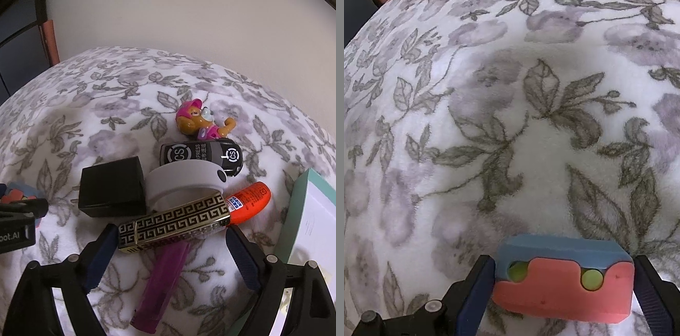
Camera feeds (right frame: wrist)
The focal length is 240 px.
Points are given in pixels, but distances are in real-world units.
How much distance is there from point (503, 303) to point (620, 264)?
0.061 m

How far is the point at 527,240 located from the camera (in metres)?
0.118

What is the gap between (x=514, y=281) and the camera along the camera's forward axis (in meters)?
0.107

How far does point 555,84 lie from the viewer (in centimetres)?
15.7

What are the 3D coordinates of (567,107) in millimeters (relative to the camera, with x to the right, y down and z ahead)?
(35, -40, 148)

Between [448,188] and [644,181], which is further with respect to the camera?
[448,188]

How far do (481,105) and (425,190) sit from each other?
2.94 inches

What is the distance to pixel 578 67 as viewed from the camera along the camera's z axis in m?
0.156

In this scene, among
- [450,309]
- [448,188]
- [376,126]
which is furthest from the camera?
[376,126]

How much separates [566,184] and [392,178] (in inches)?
5.71

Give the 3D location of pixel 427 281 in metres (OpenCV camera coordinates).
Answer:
(-0.063, 0.076, 0.146)

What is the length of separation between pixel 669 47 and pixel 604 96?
7.7 cm

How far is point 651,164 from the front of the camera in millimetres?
119

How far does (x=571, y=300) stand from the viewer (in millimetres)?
94

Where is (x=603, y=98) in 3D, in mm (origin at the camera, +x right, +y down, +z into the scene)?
(57, -47, 142)

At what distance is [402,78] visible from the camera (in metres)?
0.231

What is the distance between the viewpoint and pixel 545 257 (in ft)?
0.351

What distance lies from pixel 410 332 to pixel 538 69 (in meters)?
0.174

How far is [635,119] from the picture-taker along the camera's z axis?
0.130 meters

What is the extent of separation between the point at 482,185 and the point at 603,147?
0.259ft

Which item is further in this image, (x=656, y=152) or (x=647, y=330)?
(x=656, y=152)

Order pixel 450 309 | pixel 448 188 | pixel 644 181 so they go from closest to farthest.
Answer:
pixel 450 309 < pixel 644 181 < pixel 448 188

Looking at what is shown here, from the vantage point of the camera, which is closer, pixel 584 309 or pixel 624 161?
pixel 584 309
